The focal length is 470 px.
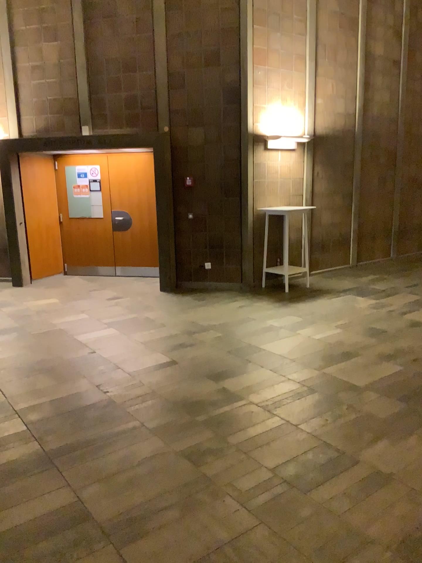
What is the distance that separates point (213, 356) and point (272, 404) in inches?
42.0

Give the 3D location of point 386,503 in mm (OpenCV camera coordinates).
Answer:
(847, 1094, 2242)

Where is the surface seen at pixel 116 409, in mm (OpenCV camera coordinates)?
(-649, 928, 3246)

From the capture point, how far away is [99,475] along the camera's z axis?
8.22 feet

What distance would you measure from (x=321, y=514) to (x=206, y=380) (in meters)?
1.66

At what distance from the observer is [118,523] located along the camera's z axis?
2.15 m

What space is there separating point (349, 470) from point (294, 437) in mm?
416

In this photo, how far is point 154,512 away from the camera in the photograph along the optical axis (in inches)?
87.4

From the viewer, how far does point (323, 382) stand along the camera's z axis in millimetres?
3609

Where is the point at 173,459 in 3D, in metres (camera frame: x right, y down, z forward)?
(-0.21, 1.04, 2.63)

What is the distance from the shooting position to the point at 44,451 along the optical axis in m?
2.74

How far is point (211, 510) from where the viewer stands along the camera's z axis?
2.23 metres

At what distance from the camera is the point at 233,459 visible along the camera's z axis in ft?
8.61

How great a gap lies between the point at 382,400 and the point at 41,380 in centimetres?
259

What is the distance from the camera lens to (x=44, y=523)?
85.0 inches

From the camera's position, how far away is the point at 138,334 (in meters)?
4.87
